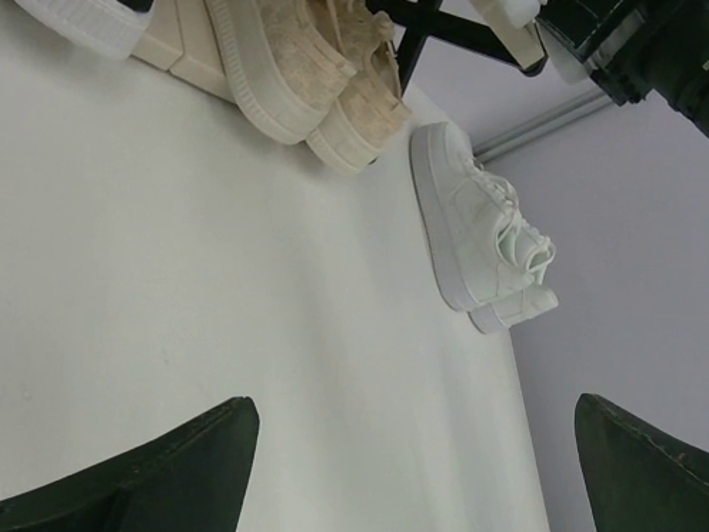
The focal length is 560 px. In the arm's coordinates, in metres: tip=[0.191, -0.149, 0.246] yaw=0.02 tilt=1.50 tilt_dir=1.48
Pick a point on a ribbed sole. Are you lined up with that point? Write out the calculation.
Ribbed sole: at (265, 97)
Where the gripper would land if lowered vertically: (7, 527)
Gap right in the image ≈ 0.040 m
Gap up in the image ≈ 0.325 m
Image right, in the arm's axes = (cos(yaw), sin(yaw)) = (cos(0.02), sin(0.02)) = (1.000, 0.020)
Image up, in the arm's axes = (-sin(yaw), cos(yaw)) = (-0.020, 1.000)
Move = gap right × image right + gap up × image up = 0.040 × (1.000, 0.020) + 0.325 × (-0.020, 1.000) = (0.034, 0.326) m
Target = tip + move = (0.191, -0.149) + (0.034, 0.326) = (0.225, 0.177) m
Distance to move = √(0.034² + 0.326²) = 0.328 m
Lined up (within 0.02 m)? 0.328 ≥ 0.02, so no
